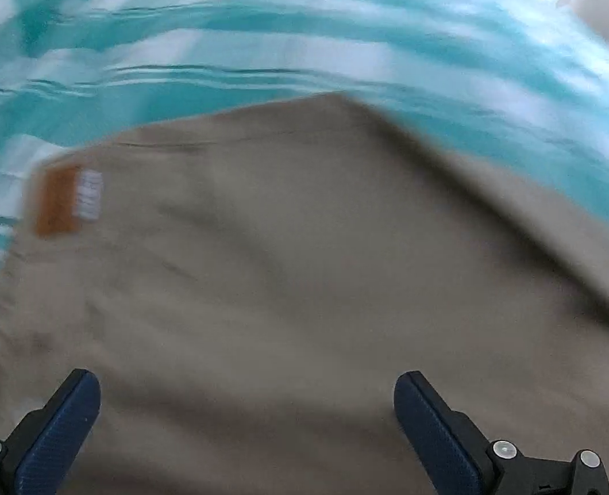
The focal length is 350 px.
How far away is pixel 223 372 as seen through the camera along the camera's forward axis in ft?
0.36

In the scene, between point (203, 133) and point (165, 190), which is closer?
point (165, 190)

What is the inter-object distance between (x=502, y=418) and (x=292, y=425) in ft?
0.27

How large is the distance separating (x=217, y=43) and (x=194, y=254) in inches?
9.19

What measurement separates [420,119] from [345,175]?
92 mm

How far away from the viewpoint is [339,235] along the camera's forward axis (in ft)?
0.58

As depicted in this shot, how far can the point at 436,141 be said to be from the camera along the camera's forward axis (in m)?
0.23

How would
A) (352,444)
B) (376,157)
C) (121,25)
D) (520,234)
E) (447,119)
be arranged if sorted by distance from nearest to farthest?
(352,444), (520,234), (376,157), (447,119), (121,25)

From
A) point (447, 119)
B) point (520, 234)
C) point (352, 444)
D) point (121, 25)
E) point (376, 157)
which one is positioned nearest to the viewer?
point (352, 444)

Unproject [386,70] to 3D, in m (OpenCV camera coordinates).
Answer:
(0.076, -0.151, 0.274)

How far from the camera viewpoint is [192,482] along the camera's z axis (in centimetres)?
9.1

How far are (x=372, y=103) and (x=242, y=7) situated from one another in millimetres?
227

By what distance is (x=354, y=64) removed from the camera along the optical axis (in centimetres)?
27.4

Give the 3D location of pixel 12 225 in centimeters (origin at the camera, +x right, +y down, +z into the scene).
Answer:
(-17.5, -1.7, 16.1)

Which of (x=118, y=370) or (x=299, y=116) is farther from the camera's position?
(x=299, y=116)

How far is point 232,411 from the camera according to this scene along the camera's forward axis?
0.10m

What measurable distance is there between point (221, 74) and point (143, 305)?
0.669 feet

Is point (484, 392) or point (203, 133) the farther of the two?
point (203, 133)

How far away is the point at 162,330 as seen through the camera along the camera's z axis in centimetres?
12.2

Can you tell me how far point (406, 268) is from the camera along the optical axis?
165 mm

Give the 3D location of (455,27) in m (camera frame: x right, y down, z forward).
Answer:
(0.212, -0.289, 0.374)

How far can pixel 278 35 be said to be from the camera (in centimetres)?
29.6

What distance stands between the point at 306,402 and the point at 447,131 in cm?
21.3
